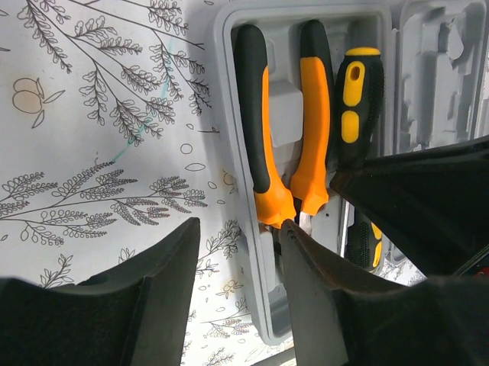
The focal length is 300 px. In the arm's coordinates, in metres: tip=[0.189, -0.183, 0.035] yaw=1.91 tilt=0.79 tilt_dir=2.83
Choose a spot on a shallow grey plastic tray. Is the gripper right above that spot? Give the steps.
Shallow grey plastic tray: pixel (354, 23)
Spot straight below the gripper: (213, 207)
Offset right in the picture ~ 0.097 m
Offset up in the picture ~ 0.108 m
Picture right, in the arm's axes = (cos(yaw), sin(yaw)) = (cos(1.91), sin(1.91)) = (-0.333, 0.943)
Picture up, in the arm's axes = (-sin(yaw), cos(yaw)) = (-0.943, -0.333)
Move = offset right * picture right + offset up * picture up = 0.097 * (-0.333, 0.943) + 0.108 * (-0.943, -0.333) = (-0.134, 0.056) m
Goal = tip + move = (0.189, -0.183) + (-0.134, 0.056) = (0.055, -0.127) m
Distance to move = sqrt((-0.134)**2 + 0.056**2) = 0.145 m
Lined up (within 0.02 m)? 0.145 >= 0.02, so no
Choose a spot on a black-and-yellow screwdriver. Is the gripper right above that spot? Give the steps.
Black-and-yellow screwdriver: pixel (359, 91)
Spot straight below the gripper: (213, 207)
Offset right in the picture ~ 0.071 m
Offset up in the picture ~ 0.065 m
Picture right, in the arm's axes = (cos(yaw), sin(yaw)) = (cos(1.91), sin(1.91)) = (-0.333, 0.943)
Picture up, in the arm's axes = (-sin(yaw), cos(yaw)) = (-0.943, -0.333)
Move = offset right * picture right + offset up * picture up = 0.071 * (-0.333, 0.943) + 0.065 * (-0.943, -0.333) = (-0.085, 0.045) m
Goal = tip + move = (0.189, -0.183) + (-0.085, 0.045) = (0.104, -0.138) m
Distance to move = sqrt((-0.085)**2 + 0.045**2) = 0.096 m
Lined up (within 0.02 m)? 0.096 >= 0.02, so no
